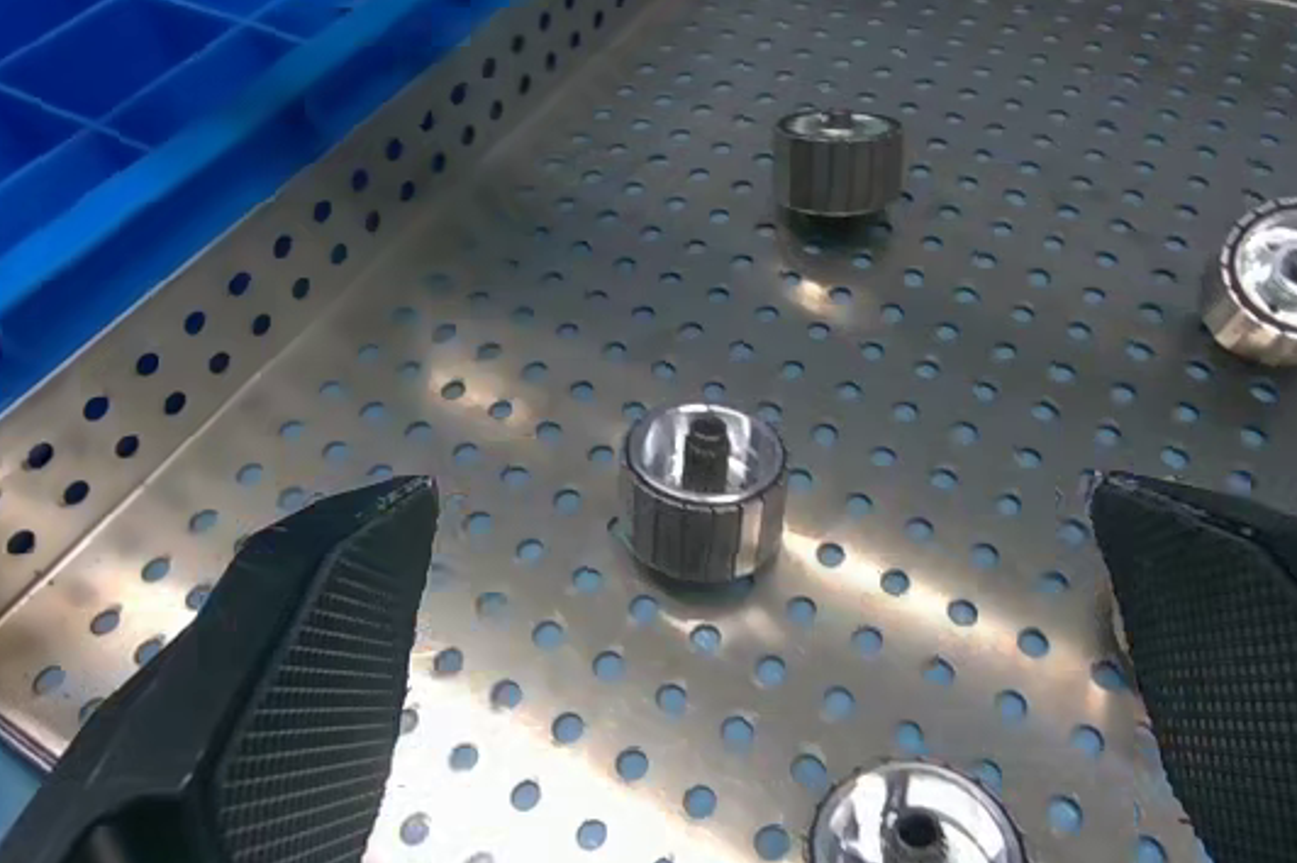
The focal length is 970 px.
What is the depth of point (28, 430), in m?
0.223
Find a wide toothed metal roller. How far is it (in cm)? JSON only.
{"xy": [837, 154], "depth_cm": 28.8}
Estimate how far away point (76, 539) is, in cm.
24.6
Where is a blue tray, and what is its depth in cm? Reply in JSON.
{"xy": [93, 203], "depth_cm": 23.2}
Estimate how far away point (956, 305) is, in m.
0.292
